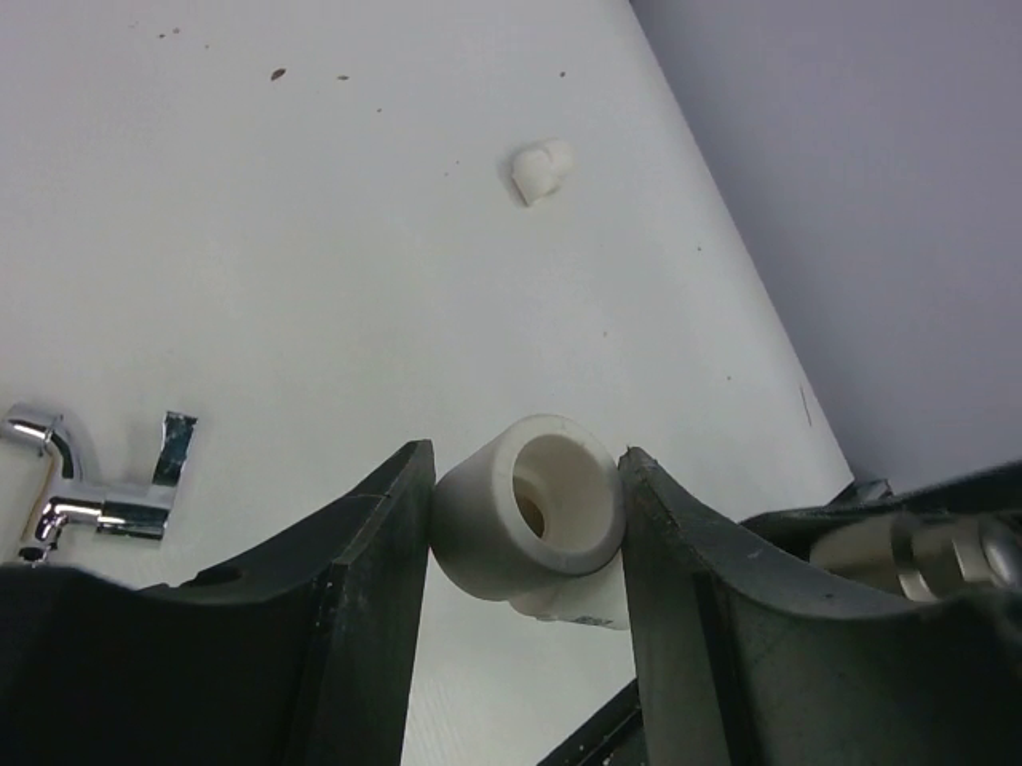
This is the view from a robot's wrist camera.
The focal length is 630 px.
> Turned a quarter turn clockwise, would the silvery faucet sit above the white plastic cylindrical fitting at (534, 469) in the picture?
yes
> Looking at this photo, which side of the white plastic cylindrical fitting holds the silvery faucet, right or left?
left
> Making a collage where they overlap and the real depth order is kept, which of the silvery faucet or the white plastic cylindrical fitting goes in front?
the white plastic cylindrical fitting
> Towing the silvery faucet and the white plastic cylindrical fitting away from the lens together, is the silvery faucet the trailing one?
no
